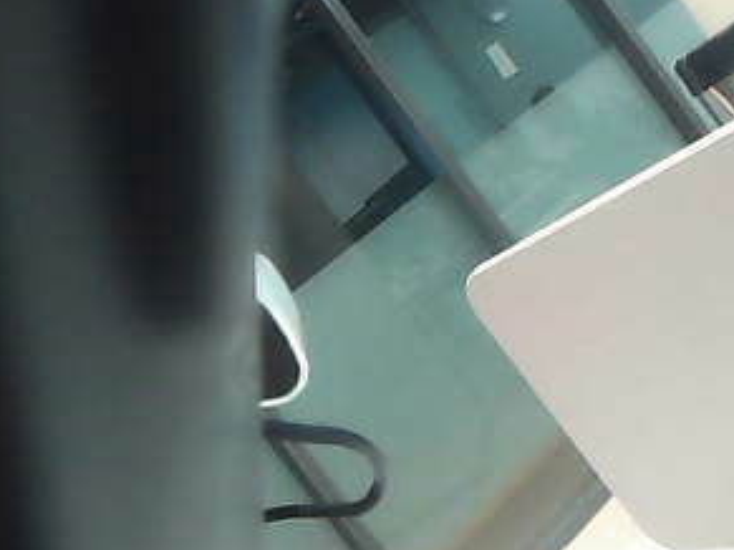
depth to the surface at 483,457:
3.637 m.
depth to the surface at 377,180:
3.554 m.
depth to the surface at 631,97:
3.779 m.
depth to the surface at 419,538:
3.548 m.
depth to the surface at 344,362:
3.491 m.
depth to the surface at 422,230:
3.600 m.
